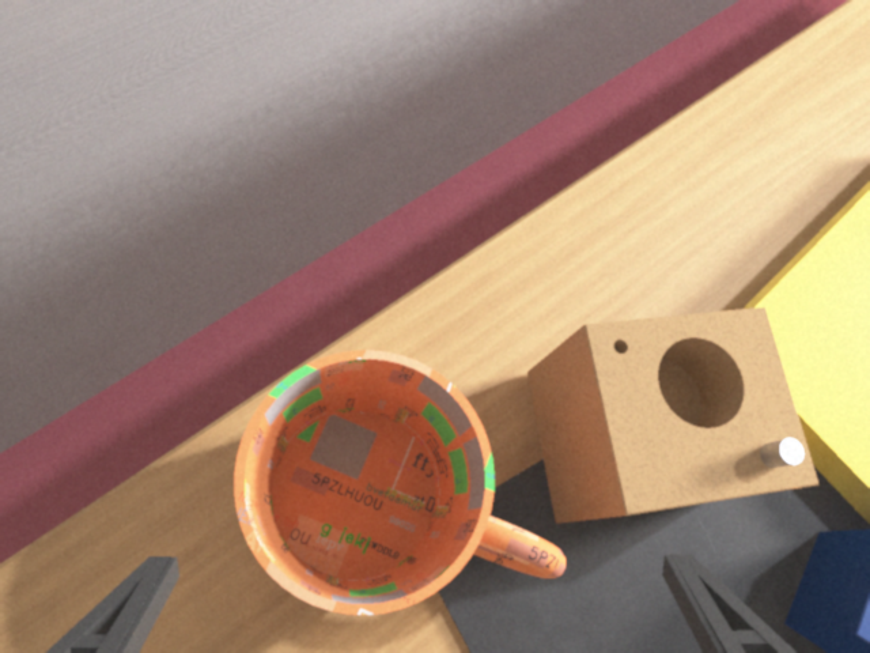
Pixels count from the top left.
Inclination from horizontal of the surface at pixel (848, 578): 90°
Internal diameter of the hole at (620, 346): 0.5 cm
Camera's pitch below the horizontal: 70°
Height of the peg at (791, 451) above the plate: 1.1 cm
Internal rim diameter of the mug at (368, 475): 7.4 cm
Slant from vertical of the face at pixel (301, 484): 90°
